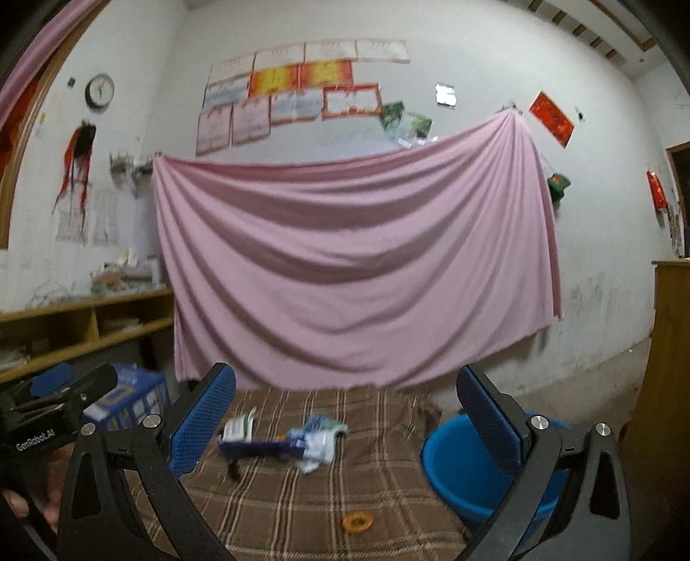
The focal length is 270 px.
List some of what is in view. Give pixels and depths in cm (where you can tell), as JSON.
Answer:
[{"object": "orange ring", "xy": [357, 523]}, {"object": "wooden cabinet", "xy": [672, 345]}, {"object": "blue bucket", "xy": [458, 471], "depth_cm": 37.8}]

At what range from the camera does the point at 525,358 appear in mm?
1079

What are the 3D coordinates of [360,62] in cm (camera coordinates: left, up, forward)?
(-9.6, 116.9, 100.6)

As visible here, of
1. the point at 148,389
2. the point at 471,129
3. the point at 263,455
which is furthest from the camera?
the point at 471,129

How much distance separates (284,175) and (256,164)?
13.8cm

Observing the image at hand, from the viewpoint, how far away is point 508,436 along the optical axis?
2.41 inches

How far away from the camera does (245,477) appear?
234mm

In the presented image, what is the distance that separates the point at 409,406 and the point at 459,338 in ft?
2.41

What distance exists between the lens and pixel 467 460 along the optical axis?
379 millimetres

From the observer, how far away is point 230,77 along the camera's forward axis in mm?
1023

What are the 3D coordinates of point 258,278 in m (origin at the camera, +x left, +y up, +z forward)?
(0.332, 0.037, 1.013)

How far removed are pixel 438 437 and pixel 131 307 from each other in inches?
47.70

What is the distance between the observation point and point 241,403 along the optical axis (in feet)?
1.38

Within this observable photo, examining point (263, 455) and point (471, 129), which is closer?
point (263, 455)

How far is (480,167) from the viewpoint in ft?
3.24

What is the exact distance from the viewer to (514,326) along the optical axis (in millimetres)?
991

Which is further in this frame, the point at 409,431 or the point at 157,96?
the point at 157,96

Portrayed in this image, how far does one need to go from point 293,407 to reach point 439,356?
2.533 feet
